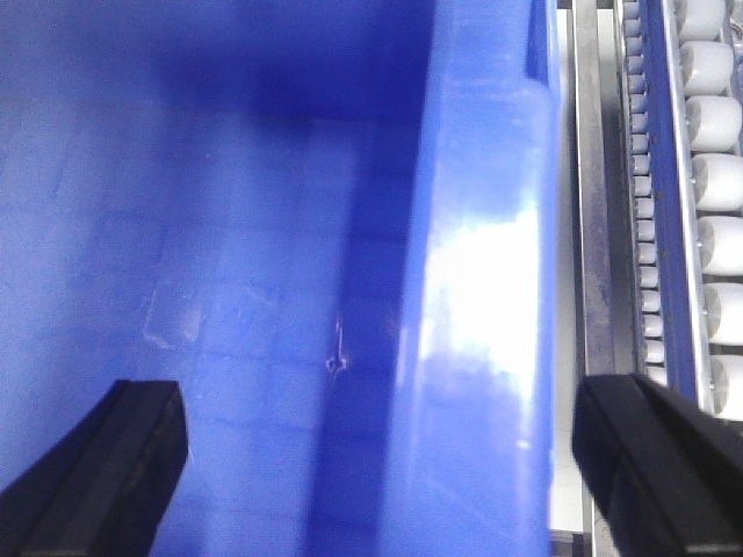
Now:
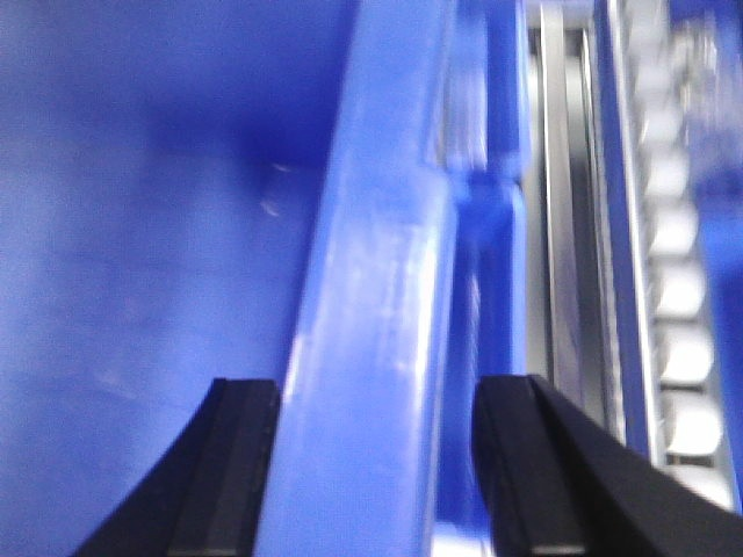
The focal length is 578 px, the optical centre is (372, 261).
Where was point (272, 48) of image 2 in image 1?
out of view
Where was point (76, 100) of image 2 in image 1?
[54, 32]
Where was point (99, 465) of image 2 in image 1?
hidden
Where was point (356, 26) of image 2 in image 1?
out of view
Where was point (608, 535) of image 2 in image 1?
on the gripper
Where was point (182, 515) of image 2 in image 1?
on the gripper
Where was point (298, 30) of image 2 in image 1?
out of view
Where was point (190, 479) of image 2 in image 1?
on the gripper
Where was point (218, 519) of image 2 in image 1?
on the gripper
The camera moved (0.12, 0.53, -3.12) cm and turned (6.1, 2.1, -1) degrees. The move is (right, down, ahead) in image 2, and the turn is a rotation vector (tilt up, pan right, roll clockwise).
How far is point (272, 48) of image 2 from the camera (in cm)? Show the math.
Match in image 1: out of view, so can't triangulate
Depth by eye ≈ 22.3 cm
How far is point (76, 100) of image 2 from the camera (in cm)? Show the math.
Match in image 1: (54, 32)
Lens distortion: small
Corrected for the turn = (54, 32) rotated by (-6.1, -2.1, 1) degrees = (42, 91)
Shift in x = 42 − 76 = -34 px
Pixels from centre = 42 − 372 = -330 px
Depth = (focal length × move right − pixels from centre × move ahead) ÷ shift = (578 × 0.12 − (-330) × (-3.12)) ÷ (-34) = (69.36 − 1029.6) ÷ (-34) = -960.24 ÷ (-34) = 28.2 cm
